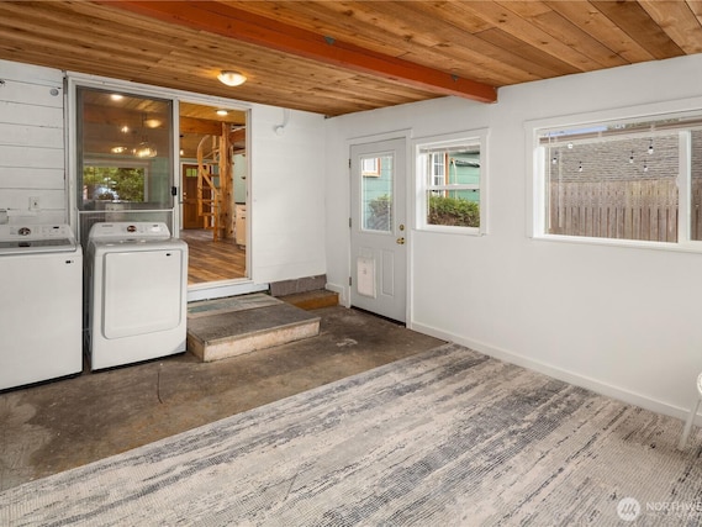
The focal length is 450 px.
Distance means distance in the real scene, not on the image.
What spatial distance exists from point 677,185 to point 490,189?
1300 mm

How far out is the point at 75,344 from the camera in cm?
321

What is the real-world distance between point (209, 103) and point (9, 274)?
242cm

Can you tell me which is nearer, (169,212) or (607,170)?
(607,170)

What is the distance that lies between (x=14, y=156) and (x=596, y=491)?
14.6 ft

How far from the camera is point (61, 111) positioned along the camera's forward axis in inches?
143

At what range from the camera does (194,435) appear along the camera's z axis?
8.46 ft

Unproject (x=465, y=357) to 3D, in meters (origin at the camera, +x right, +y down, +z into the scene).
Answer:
(0.99, 0.81, 3.93)

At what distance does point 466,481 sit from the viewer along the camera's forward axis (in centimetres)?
223

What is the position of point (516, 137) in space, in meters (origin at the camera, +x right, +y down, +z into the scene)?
(1.32, -1.01, 3.67)

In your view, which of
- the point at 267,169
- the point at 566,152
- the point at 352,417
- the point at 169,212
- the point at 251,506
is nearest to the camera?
the point at 251,506

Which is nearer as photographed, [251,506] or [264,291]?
[251,506]

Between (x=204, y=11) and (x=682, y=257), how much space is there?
309 cm

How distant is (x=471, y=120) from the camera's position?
3.99 metres

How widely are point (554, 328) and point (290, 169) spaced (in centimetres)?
329

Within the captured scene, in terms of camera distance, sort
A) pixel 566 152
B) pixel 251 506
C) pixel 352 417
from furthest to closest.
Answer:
1. pixel 566 152
2. pixel 352 417
3. pixel 251 506

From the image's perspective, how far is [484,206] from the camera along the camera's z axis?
3943mm

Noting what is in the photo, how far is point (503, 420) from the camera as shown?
2833mm

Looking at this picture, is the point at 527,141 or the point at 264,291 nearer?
the point at 527,141

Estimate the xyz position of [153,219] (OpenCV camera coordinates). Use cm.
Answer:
(-186, -42, 418)

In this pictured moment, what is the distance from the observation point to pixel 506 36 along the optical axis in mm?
2536

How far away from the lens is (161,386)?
3210mm

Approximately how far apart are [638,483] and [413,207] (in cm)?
294
